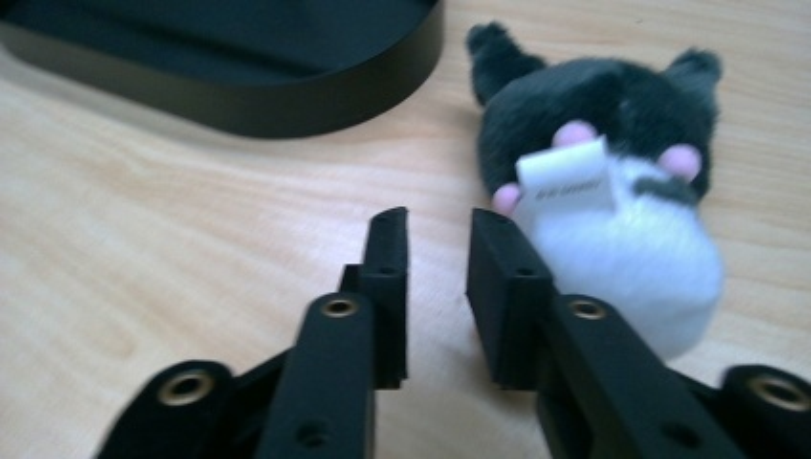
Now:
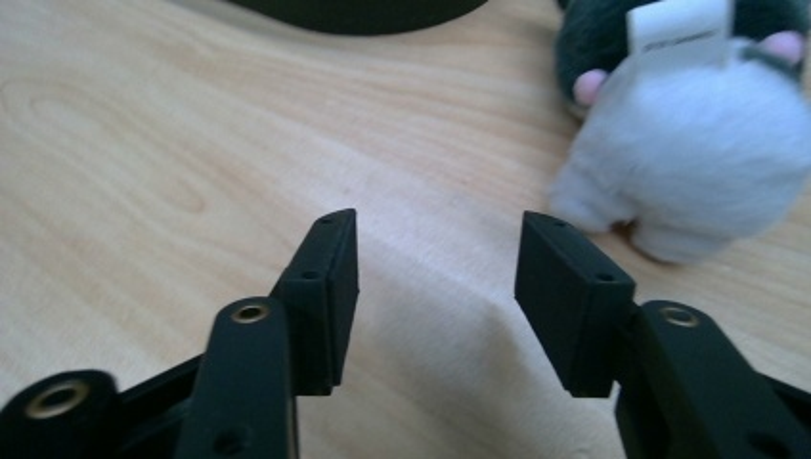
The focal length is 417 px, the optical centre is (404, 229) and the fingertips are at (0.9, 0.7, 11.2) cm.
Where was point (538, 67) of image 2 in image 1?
[469, 158]
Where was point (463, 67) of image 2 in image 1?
[395, 165]
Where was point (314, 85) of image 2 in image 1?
[247, 197]
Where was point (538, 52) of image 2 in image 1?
[468, 141]
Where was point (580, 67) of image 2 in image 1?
[498, 178]
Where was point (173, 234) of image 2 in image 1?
[99, 385]
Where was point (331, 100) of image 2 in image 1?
[264, 214]
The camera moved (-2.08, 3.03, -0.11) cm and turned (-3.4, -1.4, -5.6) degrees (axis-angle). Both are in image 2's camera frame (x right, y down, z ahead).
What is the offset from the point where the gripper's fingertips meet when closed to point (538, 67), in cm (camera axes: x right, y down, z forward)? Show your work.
In image 1: (469, 158)
Lens distortion: small
Without the rotation = (469, 158) rotated by (3.4, 1.4, 5.6) degrees = (488, 139)
Disparity in y = 139 - 67 = 72 px
Pixels from centre = 139 - 229 = -90 px
Depth = (focal length * move down - pixels from centre * move ahead) / disparity = (417 * 3.03 - (-90) * (-0.11)) / 72 = (1263.51 - 9.9) / 72 = 1253.61 / 72 = 17.4 cm
Right of the camera = (x - centre x) * depth / focal length = (538 - 404) * 17.4 / 417 = 5.6 cm
Down from the camera = (y - centre y) * depth / focal length = (67 - 229) * 17.4 / 417 = -6.8 cm
Offset = (right, down, depth) - fingertips = (5.6, -6.8, 17.4) - (0.9, 0.7, 11.2) = (4.7, -7.5, 6.2) cm
Between the fingers? no
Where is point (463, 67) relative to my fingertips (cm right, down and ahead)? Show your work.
In image 1: (395, 165)
Lens distortion: small
Without the rotation = (395, 165) rotated by (3.4, 1.4, 5.6) degrees = (413, 139)
Disparity in y = 139 - 67 = 72 px
Pixels from centre = 139 - 229 = -90 px
Depth = (focal length * move down - pixels from centre * move ahead) / disparity = (417 * 3.03 - (-90) * (-0.11)) / 72 = (1263.51 - 9.9) / 72 = 1253.61 / 72 = 17.4 cm
Right of the camera = (x - centre x) * depth / focal length = (463 - 404) * 17.4 / 417 = 2.5 cm
Down from the camera = (y - centre y) * depth / focal length = (67 - 229) * 17.4 / 417 = -6.8 cm
Offset = (right, down, depth) - fingertips = (2.5, -6.8, 17.4) - (0.9, 0.7, 11.2) = (1.6, -7.5, 6.2) cm
Between the fingers? no
